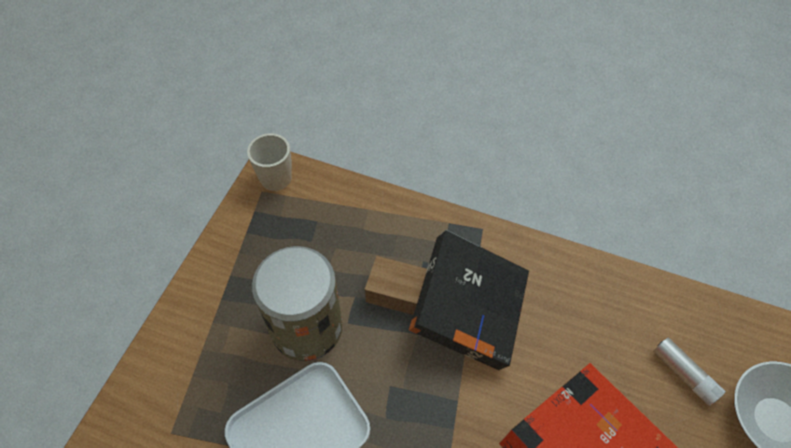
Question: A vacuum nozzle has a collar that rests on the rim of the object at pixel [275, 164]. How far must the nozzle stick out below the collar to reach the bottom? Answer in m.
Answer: 0.05 meters

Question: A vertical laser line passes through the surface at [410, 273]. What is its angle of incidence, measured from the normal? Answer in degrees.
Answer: 0°

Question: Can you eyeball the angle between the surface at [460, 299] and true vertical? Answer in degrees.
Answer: 67°

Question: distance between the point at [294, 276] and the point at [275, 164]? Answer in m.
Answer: 0.18 meters

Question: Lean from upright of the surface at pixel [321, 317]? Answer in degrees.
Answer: 0°

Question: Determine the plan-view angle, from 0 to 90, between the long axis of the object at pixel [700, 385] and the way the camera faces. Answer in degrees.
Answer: 38°

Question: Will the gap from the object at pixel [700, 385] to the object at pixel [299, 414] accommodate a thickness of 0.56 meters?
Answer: no

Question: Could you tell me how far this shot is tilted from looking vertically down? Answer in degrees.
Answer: 32°

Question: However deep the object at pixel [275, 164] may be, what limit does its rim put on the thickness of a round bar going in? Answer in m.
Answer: 0.04 meters

